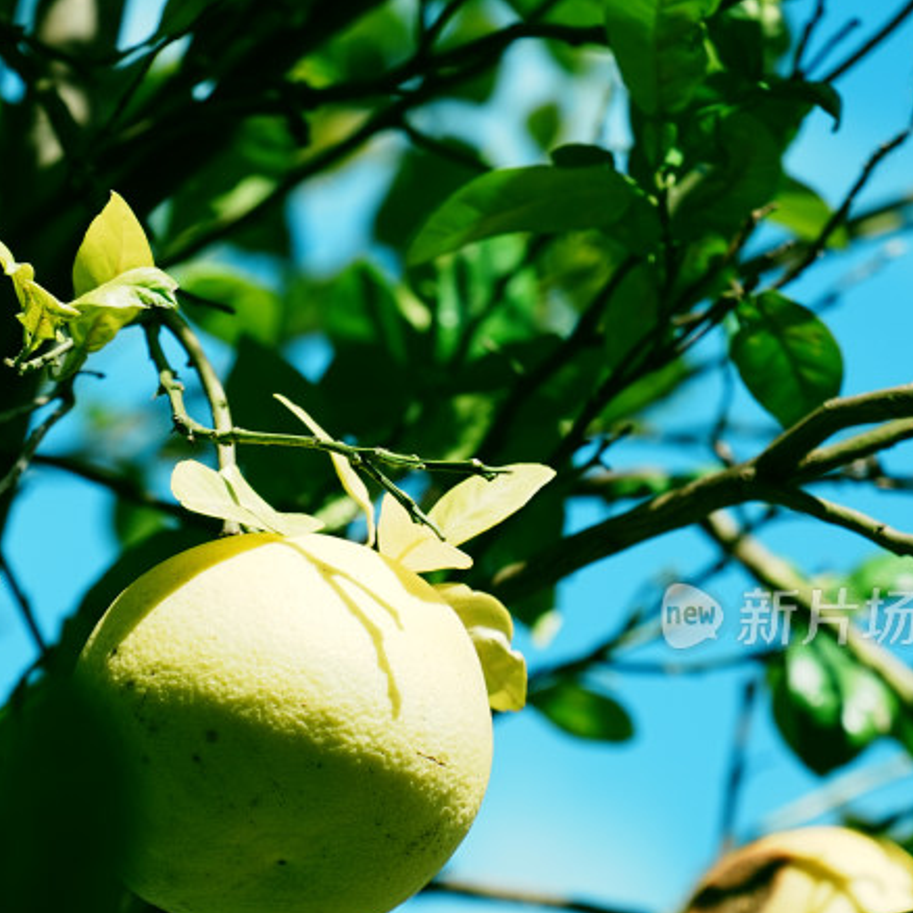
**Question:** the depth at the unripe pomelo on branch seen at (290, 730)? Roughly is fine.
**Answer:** 0.78 metres

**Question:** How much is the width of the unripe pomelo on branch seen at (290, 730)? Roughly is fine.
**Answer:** 0.14 metres

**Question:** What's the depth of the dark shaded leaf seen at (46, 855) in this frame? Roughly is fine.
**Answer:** 0.60 metres

